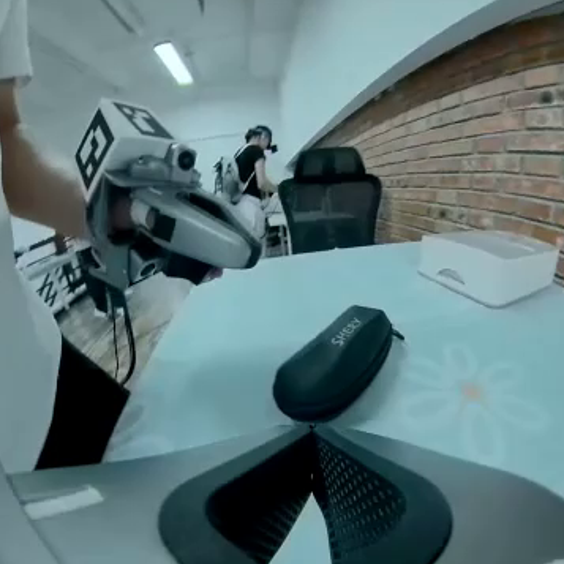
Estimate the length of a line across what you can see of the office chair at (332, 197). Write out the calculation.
Actual span: about 52.0 cm
Edges: (281, 204), (382, 191)
Span in pixels = sqrt((382 - 281)^2 + (204 - 191)^2) = 102 px
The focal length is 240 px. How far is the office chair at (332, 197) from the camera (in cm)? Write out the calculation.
Depth = focal length * actual span / span in pixels = 240 * 52.0 / 102 = 122.4 cm
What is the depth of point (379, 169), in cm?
123.5
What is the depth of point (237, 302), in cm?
43.7
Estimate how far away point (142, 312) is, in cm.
230.7
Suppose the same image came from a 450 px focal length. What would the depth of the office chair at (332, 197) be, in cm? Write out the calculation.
Depth = focal length * actual span / span in pixels = 450 * 52.0 / 102 = 229.4 cm
